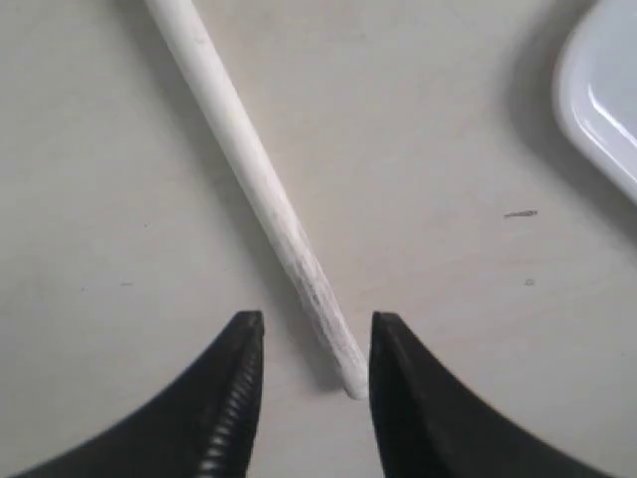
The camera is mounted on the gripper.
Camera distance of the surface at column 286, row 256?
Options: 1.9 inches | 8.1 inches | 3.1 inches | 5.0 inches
8.1 inches
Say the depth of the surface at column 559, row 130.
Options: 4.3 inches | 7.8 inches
7.8 inches
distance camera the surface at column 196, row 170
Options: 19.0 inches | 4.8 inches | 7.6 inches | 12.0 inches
7.6 inches
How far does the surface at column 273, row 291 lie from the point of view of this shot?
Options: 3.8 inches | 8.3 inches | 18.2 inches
8.3 inches
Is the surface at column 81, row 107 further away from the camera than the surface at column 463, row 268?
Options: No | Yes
No
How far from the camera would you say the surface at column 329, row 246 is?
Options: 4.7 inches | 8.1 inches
8.1 inches
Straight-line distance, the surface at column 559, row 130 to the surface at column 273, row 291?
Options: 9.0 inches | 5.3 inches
5.3 inches
